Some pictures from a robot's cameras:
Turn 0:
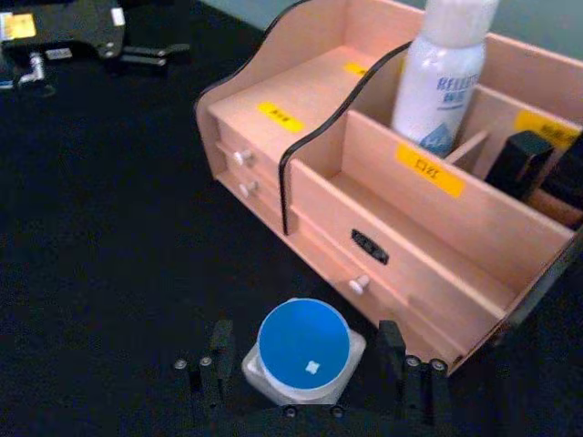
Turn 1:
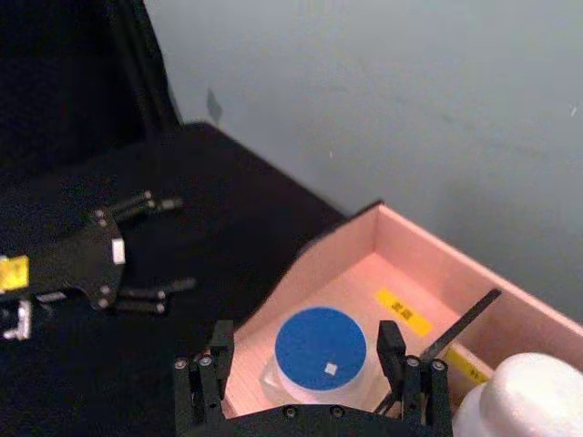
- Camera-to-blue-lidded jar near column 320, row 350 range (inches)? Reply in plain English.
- That's 7.9 inches.
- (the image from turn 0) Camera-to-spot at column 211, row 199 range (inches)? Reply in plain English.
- Somewhere near 13.8 inches.
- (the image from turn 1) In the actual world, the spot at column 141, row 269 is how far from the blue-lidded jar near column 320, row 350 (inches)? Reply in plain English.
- It's about 12.7 inches.
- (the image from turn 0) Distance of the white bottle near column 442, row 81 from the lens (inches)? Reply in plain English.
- The camera is 8.0 inches from the white bottle near column 442, row 81.
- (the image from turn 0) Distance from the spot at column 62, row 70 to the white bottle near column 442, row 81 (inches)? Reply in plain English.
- Estimated: 21.5 inches.
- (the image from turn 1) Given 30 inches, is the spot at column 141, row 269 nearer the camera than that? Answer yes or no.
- Yes.
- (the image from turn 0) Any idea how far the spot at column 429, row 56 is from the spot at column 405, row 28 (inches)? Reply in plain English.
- The distance is about 5.3 inches.
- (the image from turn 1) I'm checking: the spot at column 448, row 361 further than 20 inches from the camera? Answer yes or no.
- No.
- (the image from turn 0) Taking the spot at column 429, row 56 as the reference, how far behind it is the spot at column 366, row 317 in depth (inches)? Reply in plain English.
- Approximately 2.5 inches.
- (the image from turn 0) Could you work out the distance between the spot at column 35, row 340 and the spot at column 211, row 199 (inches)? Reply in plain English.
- Close to 7.1 inches.
